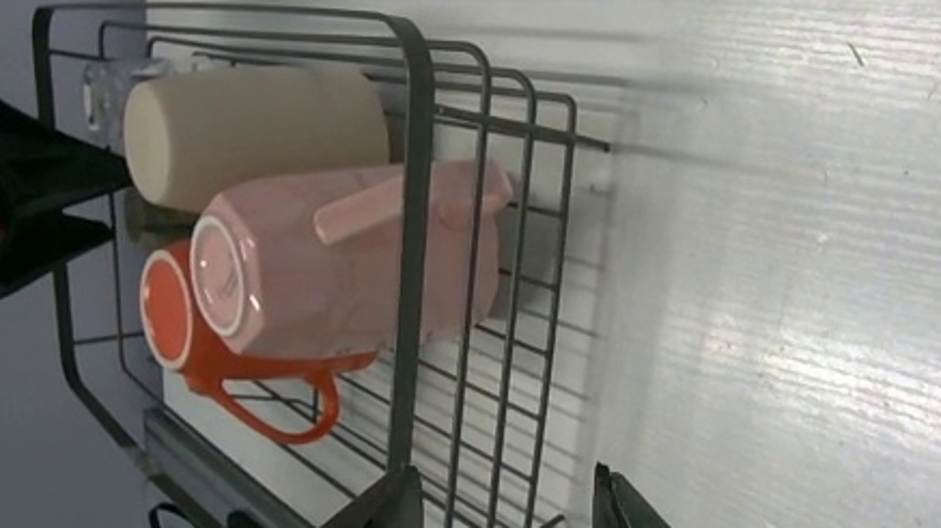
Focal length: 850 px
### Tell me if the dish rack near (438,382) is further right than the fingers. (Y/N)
N

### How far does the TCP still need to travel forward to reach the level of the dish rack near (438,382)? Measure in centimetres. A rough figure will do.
21cm

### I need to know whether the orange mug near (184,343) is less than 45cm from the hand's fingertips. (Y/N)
Y

